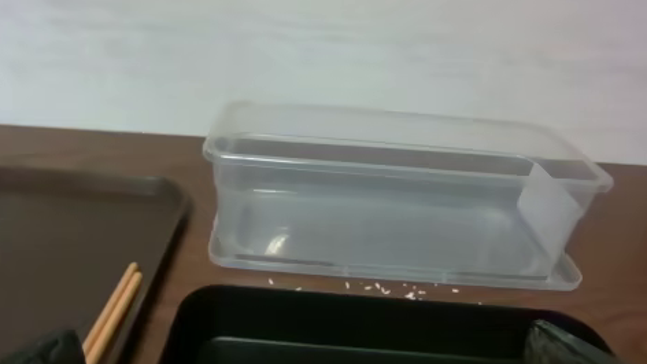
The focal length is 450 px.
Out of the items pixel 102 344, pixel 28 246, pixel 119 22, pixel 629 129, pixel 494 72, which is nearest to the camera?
pixel 102 344

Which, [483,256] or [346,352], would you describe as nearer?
[346,352]

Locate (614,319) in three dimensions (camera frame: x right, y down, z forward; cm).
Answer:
(23.4, 11.1, 36.8)

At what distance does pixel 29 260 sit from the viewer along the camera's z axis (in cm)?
35.2

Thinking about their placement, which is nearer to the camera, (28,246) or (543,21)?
(28,246)

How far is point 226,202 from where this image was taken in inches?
14.51

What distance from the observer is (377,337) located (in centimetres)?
30.7

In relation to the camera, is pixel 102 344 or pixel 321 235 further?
pixel 321 235

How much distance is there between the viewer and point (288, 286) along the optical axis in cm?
35.8

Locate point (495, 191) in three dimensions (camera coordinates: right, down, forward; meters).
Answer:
(0.160, 0.009, 0.428)

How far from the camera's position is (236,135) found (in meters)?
0.369

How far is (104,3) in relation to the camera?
0.529m

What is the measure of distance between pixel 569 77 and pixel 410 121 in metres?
0.218

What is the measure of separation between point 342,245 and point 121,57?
1.254 feet

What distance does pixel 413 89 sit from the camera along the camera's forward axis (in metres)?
0.597

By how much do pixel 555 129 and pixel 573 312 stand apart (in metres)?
0.337

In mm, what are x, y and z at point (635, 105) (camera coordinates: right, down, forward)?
(412, -101, 619)

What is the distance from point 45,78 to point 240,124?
1.154 feet

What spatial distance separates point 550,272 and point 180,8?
1.613 ft

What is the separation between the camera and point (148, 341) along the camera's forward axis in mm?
295

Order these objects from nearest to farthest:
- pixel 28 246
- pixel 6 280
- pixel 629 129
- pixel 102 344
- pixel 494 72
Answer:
pixel 102 344 → pixel 6 280 → pixel 28 246 → pixel 494 72 → pixel 629 129

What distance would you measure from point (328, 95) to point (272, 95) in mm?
74

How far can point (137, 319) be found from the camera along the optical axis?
305 mm
